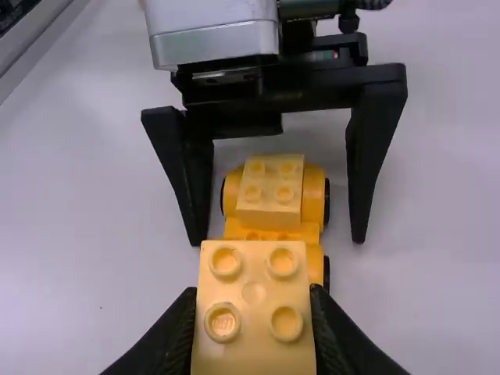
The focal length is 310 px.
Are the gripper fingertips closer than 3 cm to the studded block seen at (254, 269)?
Yes

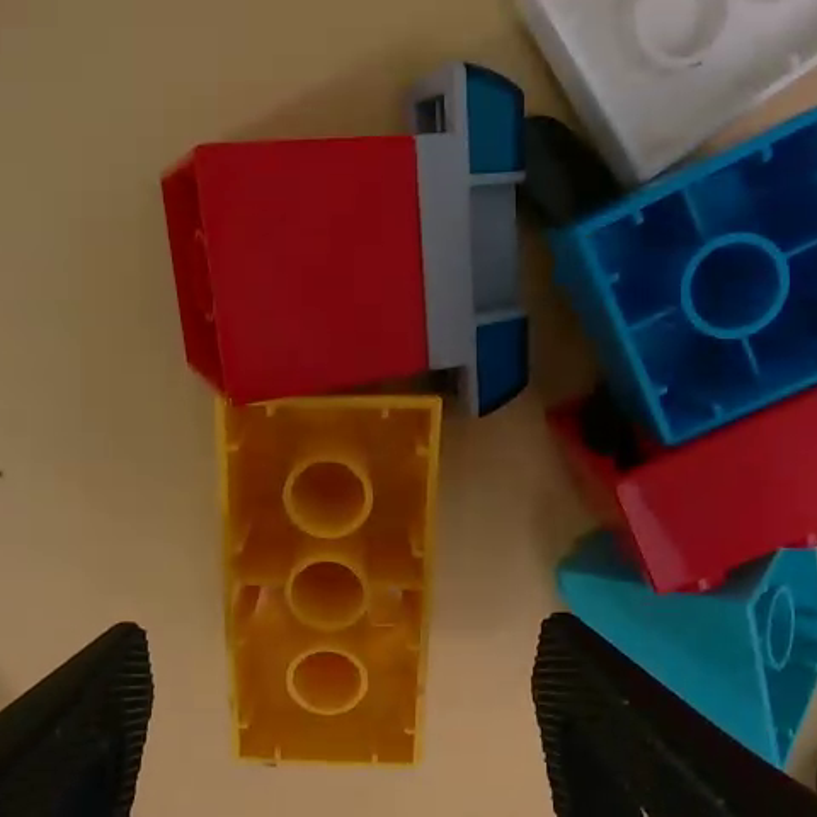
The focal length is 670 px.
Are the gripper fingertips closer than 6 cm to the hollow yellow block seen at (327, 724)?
Yes

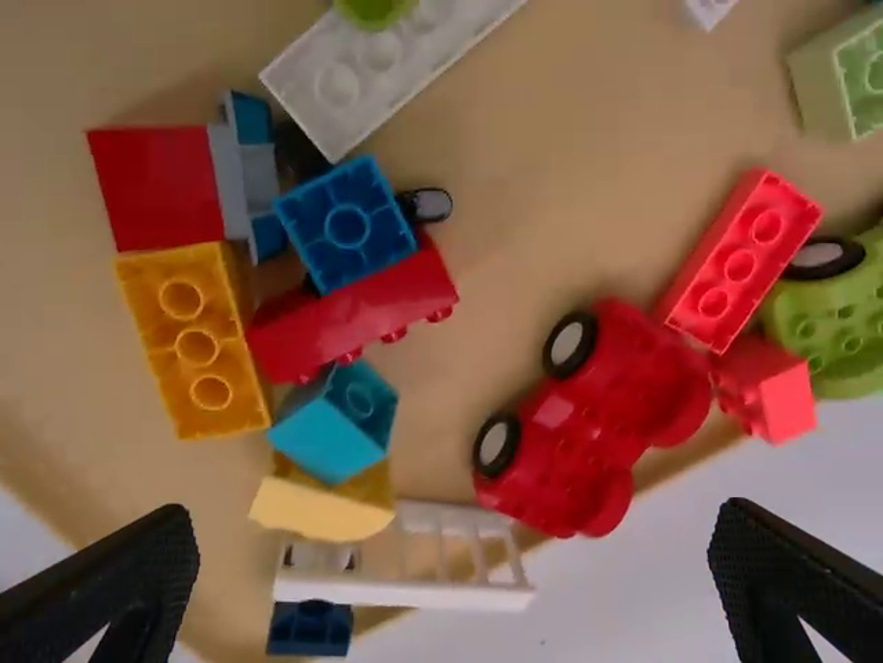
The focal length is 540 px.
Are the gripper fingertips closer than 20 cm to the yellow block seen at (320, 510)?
Yes

